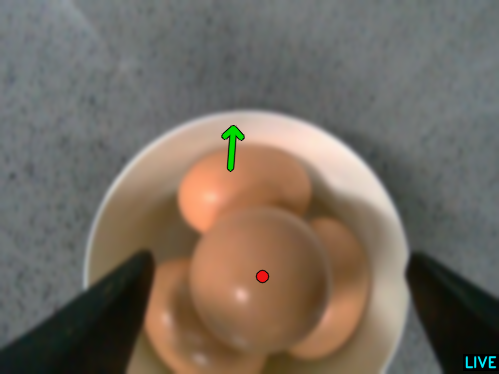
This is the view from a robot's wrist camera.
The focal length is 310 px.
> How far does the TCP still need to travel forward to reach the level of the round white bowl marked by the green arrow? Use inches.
~1.8 in.
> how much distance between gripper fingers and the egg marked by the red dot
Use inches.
~0.8 in.
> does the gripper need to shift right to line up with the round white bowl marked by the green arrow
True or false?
False.
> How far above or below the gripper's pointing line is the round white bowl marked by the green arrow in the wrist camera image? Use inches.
Up by 1.1 in.
